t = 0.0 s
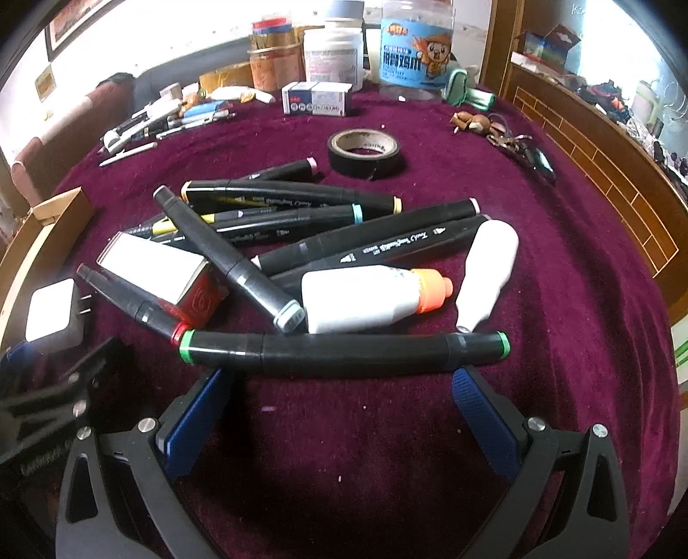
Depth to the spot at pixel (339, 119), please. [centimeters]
25.0 centimetres
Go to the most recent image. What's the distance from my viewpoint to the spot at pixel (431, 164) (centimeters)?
20.1 centimetres
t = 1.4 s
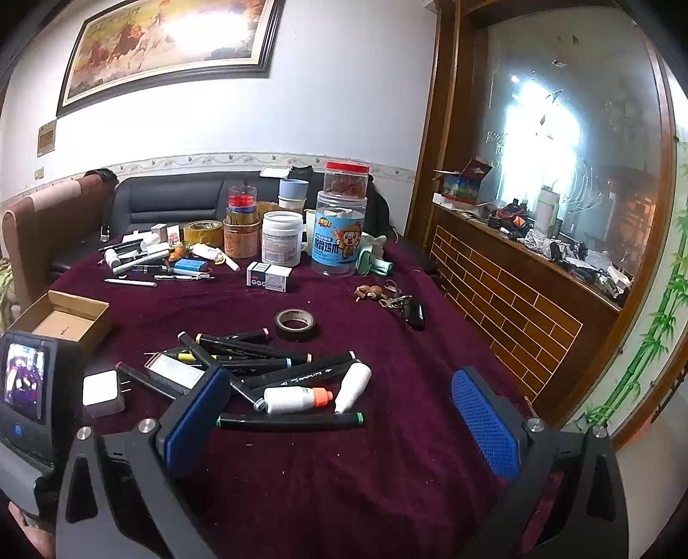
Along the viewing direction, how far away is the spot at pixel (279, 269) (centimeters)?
46.6 centimetres
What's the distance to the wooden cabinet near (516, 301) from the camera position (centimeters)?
82.6 centimetres
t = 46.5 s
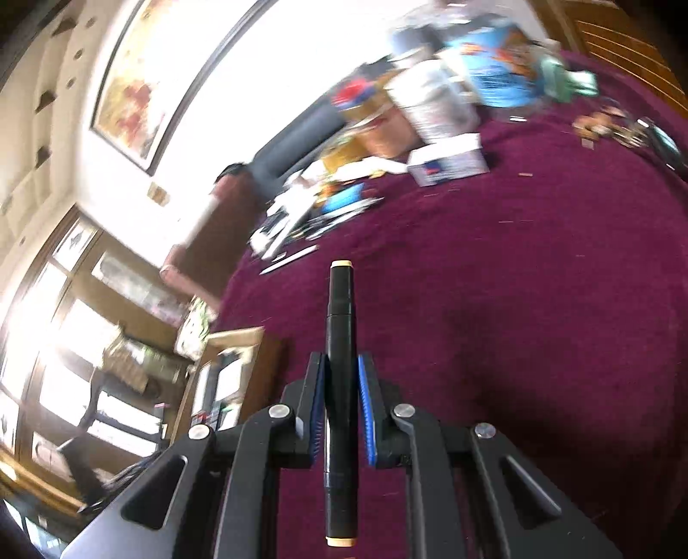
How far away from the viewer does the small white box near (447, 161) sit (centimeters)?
23.9 centimetres
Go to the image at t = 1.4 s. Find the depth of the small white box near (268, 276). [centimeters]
45.1 centimetres
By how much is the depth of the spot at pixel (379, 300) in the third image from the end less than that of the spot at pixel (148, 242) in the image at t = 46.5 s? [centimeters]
248.8 centimetres
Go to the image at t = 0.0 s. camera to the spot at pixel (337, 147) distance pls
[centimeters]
18.2 centimetres
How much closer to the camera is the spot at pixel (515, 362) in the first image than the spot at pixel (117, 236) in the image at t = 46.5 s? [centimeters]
245.1 centimetres
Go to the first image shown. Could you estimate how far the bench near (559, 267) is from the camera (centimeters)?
14.3 centimetres
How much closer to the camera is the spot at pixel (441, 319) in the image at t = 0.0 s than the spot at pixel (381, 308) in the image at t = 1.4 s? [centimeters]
33.7 centimetres
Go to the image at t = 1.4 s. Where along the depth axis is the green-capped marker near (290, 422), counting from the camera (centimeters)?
23.0 centimetres
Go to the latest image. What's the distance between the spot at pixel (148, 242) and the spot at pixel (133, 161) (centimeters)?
120.3 centimetres
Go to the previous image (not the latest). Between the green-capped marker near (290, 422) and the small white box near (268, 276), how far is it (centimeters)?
27.9 centimetres
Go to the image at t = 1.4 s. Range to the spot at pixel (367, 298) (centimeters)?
48.3 centimetres
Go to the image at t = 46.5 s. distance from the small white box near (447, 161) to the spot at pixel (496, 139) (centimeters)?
8.6 centimetres
